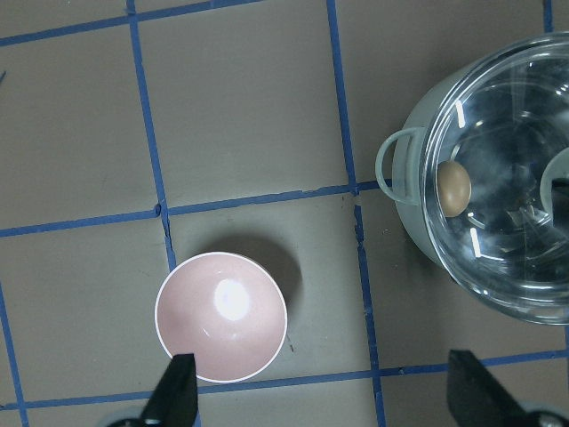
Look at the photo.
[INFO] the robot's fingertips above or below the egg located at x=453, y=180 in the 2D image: Below.
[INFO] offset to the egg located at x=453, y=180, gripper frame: Right: 15.5 cm, up: 6.3 cm, forward: 26.9 cm.
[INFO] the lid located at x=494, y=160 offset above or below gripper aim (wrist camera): Up: 8.4 cm.
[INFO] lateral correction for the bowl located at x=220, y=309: Left.
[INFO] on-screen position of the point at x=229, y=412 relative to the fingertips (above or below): Below.
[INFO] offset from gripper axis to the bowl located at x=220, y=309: Left: 10.0 cm, down: 10.2 cm.
